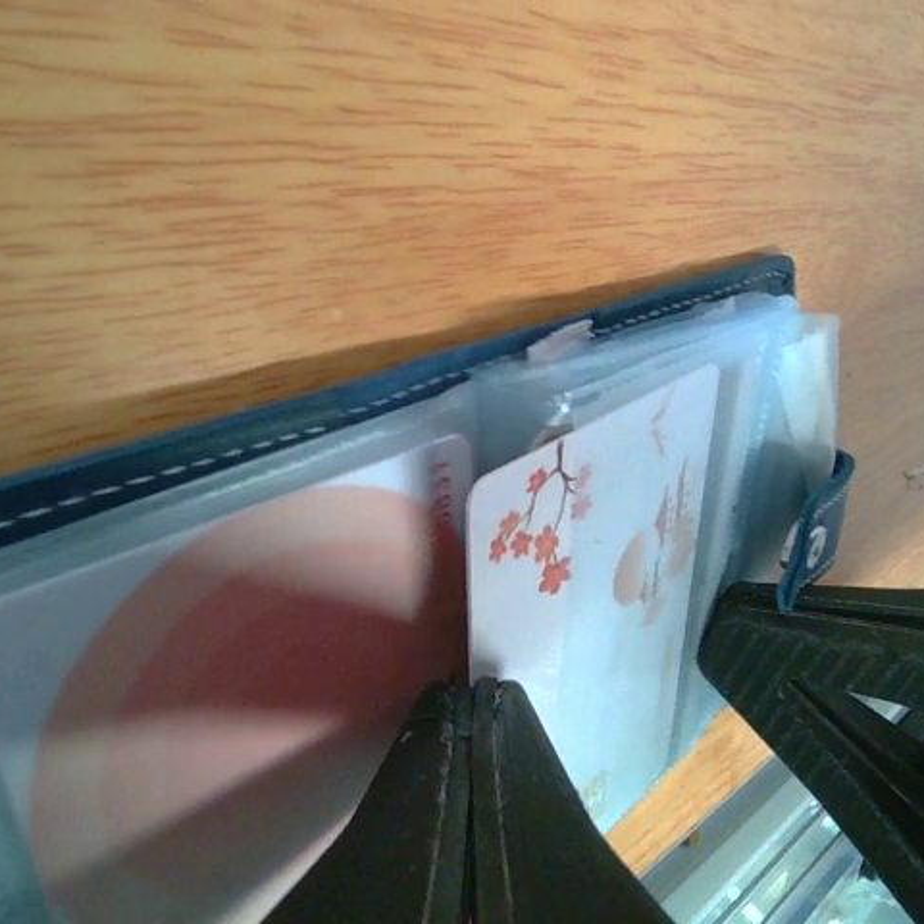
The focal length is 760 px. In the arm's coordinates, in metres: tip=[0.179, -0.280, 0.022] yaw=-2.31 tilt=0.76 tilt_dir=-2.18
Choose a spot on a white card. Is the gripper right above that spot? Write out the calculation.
White card: at (599, 559)
Spot straight below the gripper: (427, 690)
Gap right in the picture ≈ 0.028 m
Gap up in the picture ≈ 0.012 m
Picture right, in the arm's axes = (cos(yaw), sin(yaw)) = (cos(-2.31), sin(-2.31)) = (-0.674, -0.739)
Picture up, in the arm's axes = (-sin(yaw), cos(yaw)) = (0.739, -0.674)
Move = gap right × picture right + gap up × picture up = 0.028 × (-0.674, -0.739) + 0.012 × (0.739, -0.674) = (-0.010, -0.029) m
Goal = tip + move = (0.179, -0.280) + (-0.010, -0.029) = (0.169, -0.309) m
Length of the move = √((-0.010)² + (-0.029)²) = 0.031 m
Lined up (within 0.02 m)? 0.031 ≥ 0.02, so no
